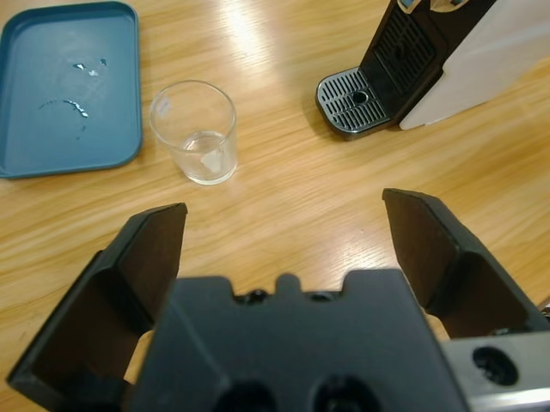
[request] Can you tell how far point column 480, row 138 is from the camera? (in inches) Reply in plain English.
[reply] Point column 480, row 138 is at a depth of 14 in.
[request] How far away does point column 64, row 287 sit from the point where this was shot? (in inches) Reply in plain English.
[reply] Relative to the camera, point column 64, row 287 sits at a depth of 10 in.
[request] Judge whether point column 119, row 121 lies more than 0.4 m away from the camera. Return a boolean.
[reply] false
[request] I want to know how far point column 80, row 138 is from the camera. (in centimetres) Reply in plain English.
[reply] From where the picture was taken, point column 80, row 138 is about 28 cm away.
